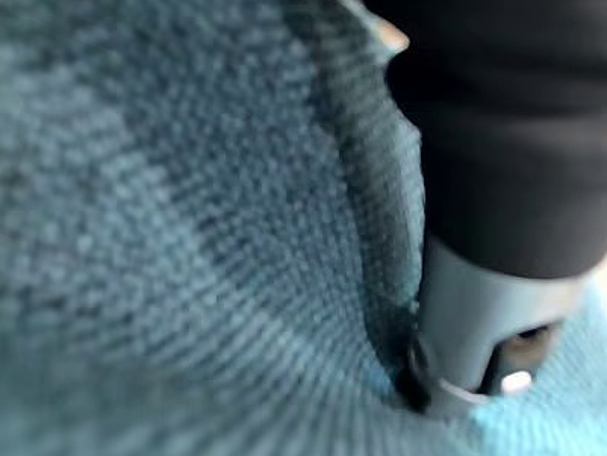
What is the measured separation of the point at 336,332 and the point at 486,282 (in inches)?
1.10

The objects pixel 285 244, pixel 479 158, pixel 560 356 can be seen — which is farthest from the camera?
pixel 560 356

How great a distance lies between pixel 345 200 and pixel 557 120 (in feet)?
0.131

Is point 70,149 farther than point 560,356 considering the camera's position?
No

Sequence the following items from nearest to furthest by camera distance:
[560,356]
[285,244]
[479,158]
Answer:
1. [479,158]
2. [285,244]
3. [560,356]

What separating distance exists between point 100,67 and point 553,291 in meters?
0.074

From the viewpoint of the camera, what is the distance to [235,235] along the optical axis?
0.076 meters

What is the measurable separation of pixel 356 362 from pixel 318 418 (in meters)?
0.016

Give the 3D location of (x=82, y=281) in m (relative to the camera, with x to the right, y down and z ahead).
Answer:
(-0.029, 0.007, 0.061)

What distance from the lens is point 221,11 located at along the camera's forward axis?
0.072 meters

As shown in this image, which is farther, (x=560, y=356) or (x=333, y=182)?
(x=560, y=356)

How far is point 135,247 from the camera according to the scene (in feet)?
0.218

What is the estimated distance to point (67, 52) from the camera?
0.203 ft

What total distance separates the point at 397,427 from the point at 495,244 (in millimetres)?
37

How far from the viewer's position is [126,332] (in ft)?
0.199

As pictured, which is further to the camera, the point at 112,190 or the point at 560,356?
the point at 560,356

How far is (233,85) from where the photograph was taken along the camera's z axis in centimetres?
7.5

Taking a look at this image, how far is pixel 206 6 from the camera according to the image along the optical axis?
0.071 m

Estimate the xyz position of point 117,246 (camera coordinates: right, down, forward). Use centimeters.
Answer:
(-2.6, 0.2, 6.5)

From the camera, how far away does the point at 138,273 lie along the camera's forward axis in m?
0.065

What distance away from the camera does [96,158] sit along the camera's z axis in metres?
0.064

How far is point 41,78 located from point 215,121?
2.5 centimetres

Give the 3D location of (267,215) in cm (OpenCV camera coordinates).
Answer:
(-0.6, -0.2, 7.8)
